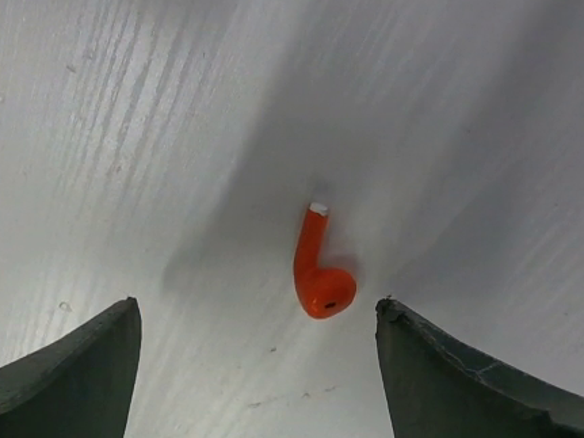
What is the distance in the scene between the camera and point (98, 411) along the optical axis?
0.106 metres

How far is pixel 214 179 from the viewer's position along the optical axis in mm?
145

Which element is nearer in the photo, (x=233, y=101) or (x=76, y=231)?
(x=233, y=101)

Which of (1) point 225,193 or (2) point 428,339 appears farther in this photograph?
(1) point 225,193

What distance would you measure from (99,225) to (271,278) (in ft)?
0.176

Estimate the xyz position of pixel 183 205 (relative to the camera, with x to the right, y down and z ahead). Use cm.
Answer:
(-3.1, -0.4, 14.9)

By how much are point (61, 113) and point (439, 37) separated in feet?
0.322

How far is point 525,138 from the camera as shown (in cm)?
13.2

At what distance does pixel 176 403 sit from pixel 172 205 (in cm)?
7.6

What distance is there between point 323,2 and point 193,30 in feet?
0.104

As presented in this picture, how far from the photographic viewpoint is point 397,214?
0.143 m

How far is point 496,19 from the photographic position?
122mm

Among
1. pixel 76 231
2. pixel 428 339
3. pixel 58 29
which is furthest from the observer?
pixel 76 231

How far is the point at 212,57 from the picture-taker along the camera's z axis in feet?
0.431

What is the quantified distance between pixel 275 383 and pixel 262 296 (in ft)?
0.111

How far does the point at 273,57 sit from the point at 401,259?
0.064 m

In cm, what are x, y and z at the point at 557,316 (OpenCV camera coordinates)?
(7.5, 2.8, 15.1)

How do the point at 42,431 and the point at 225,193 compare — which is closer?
the point at 42,431

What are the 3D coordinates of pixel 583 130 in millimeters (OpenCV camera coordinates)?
(69, -21, 130)

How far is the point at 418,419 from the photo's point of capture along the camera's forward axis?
0.110 metres

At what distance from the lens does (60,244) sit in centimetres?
15.9

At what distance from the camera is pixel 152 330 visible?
0.169 m

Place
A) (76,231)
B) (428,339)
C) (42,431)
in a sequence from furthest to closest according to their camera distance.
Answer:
1. (76,231)
2. (428,339)
3. (42,431)
